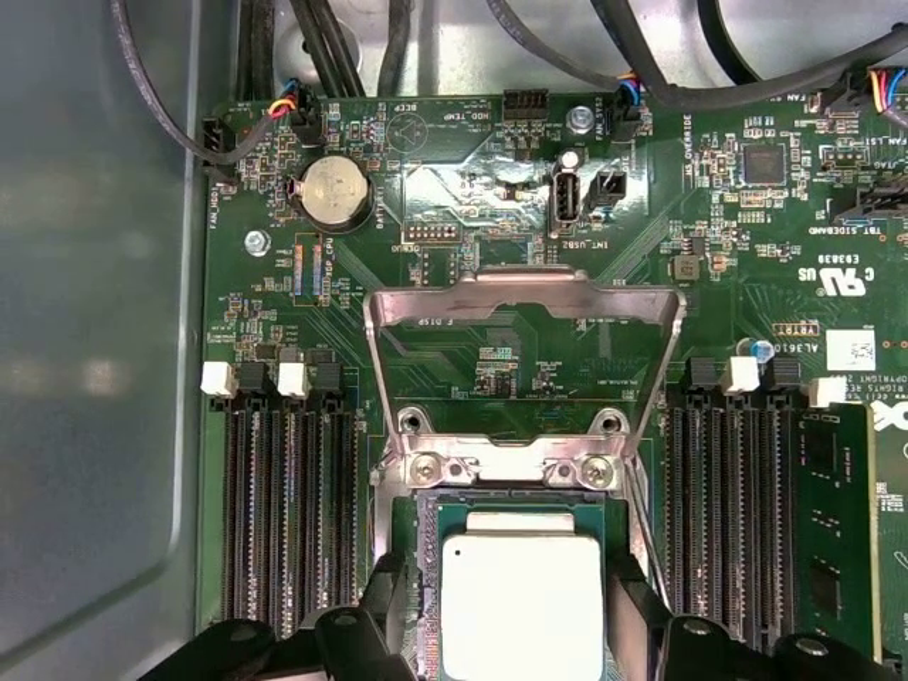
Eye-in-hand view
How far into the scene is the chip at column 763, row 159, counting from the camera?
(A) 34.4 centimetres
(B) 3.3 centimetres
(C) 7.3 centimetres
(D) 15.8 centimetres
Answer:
(D) 15.8 centimetres
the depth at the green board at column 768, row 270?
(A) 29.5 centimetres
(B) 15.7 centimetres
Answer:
(B) 15.7 centimetres
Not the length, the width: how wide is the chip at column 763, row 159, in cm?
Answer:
1.2 centimetres
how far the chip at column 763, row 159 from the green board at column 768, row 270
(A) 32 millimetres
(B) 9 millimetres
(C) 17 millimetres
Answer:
(A) 32 millimetres
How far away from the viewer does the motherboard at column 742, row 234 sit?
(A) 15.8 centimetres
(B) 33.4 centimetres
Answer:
(A) 15.8 centimetres
